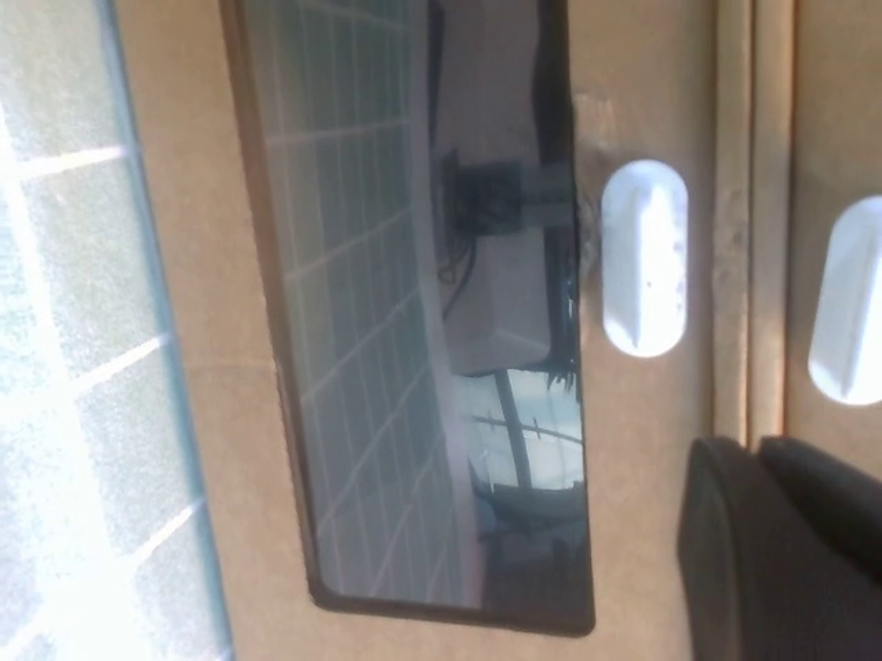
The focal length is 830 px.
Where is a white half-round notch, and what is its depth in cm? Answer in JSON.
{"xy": [644, 205], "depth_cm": 16.3}
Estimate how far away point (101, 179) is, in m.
0.199
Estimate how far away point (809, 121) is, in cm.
15.3
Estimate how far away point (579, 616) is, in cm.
19.9
